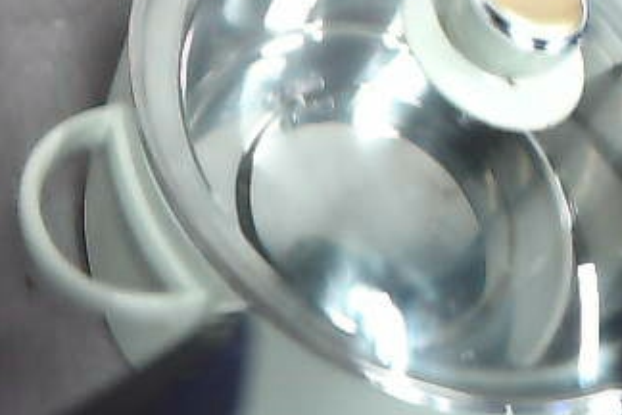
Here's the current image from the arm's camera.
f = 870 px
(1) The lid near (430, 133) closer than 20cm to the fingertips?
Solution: No
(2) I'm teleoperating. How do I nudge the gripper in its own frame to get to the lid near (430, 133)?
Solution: 0.4cm to the left / 7.8cm down / 32.0cm forward
